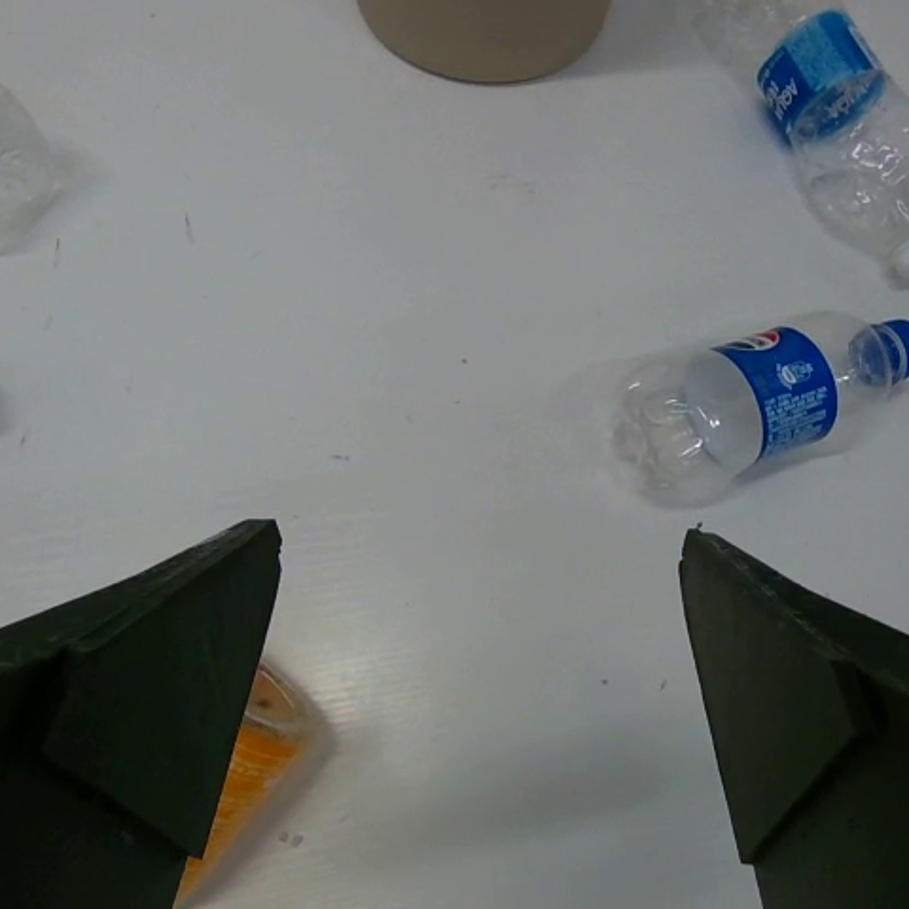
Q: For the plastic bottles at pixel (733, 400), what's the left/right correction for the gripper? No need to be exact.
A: 103 millimetres to the right
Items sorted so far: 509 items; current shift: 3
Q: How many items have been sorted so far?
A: 509 items
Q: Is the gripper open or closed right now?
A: The gripper is open.
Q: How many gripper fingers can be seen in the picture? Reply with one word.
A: Two
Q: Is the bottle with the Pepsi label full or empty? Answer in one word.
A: Empty
